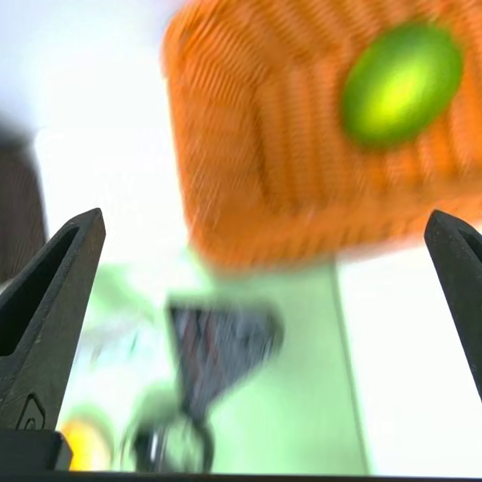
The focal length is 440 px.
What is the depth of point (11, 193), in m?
0.437
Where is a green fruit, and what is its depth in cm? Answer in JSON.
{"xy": [405, 75], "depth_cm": 26.3}
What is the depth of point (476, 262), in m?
0.096
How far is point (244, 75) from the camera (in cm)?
36.3
